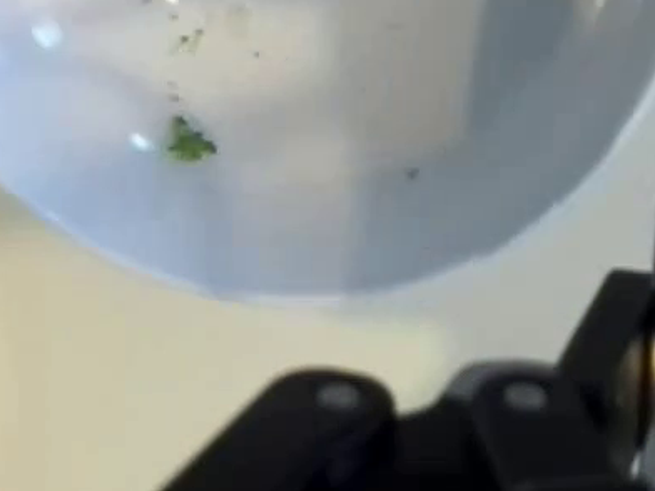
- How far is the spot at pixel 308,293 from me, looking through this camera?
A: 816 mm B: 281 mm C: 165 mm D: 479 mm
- B: 281 mm
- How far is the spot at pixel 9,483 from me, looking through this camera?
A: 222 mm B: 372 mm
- B: 372 mm
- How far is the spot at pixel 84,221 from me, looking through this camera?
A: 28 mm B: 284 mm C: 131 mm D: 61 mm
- B: 284 mm
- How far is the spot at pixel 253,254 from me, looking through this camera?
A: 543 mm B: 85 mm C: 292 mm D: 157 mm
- C: 292 mm
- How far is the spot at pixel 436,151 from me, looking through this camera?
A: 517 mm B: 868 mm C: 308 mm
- C: 308 mm
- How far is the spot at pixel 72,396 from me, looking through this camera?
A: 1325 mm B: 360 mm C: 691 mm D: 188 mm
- B: 360 mm
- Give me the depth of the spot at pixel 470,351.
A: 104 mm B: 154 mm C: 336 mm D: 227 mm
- C: 336 mm
